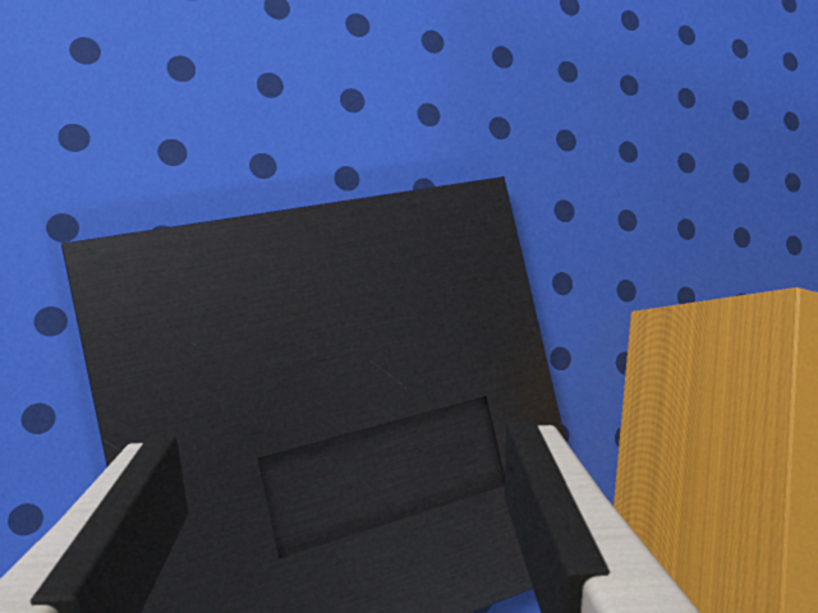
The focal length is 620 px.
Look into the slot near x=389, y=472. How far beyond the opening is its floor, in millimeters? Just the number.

3

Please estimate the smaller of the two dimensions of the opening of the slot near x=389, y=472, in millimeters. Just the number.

38

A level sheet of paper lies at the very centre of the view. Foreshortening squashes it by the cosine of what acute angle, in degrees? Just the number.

18

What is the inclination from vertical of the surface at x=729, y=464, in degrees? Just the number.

0

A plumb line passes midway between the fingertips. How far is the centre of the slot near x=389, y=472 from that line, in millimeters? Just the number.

44

